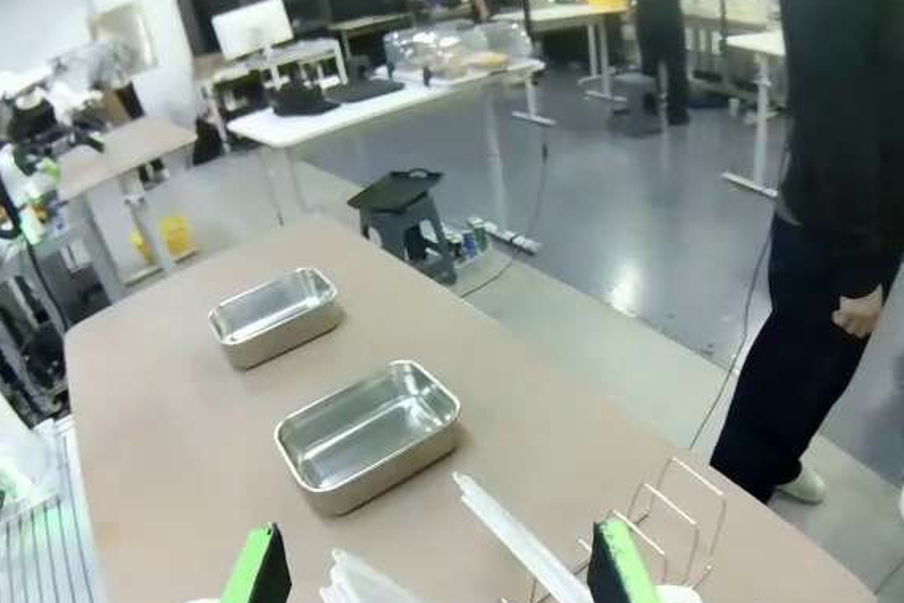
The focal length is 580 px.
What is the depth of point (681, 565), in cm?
45.3
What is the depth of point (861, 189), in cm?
59.6
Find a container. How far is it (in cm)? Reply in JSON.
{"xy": [375, 432], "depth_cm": 66.2}
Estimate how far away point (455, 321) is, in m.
0.800
